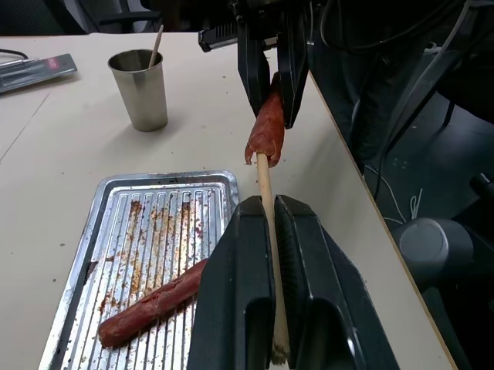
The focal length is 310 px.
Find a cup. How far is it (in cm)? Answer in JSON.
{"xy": [142, 89], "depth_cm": 35.5}
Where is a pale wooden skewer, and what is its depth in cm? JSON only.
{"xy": [265, 181], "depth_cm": 11.0}
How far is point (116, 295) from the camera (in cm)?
23.3
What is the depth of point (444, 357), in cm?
21.1
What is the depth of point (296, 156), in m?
0.355
